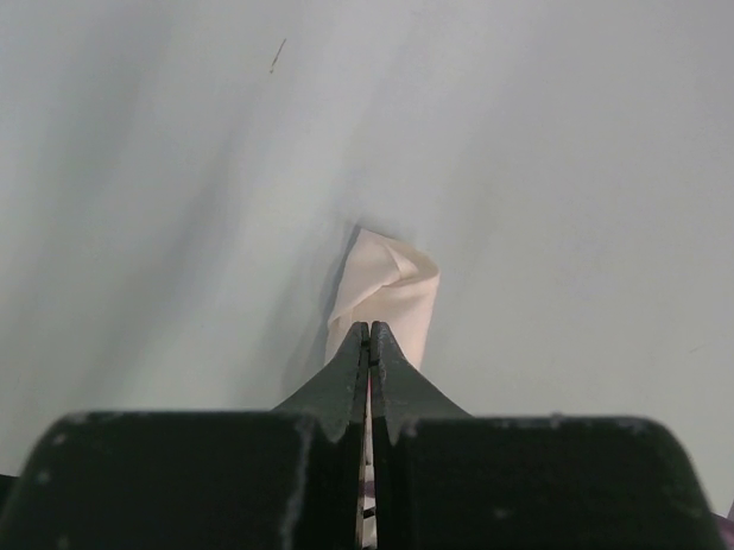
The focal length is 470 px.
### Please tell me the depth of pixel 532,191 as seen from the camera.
Looks like 16.4 in.

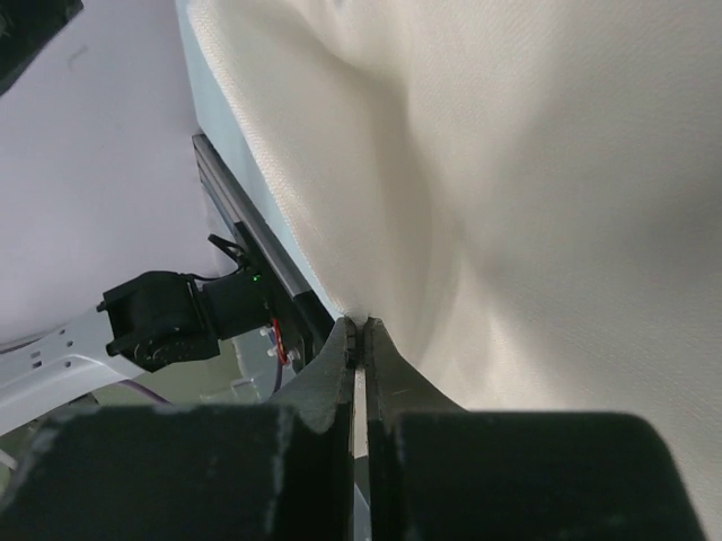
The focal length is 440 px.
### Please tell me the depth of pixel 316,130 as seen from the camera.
Looks like 6.0 in.

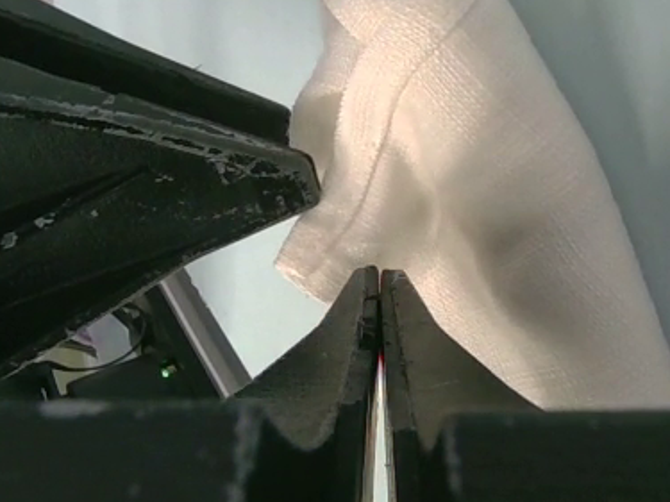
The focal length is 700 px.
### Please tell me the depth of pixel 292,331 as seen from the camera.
Looks like 11.8 in.

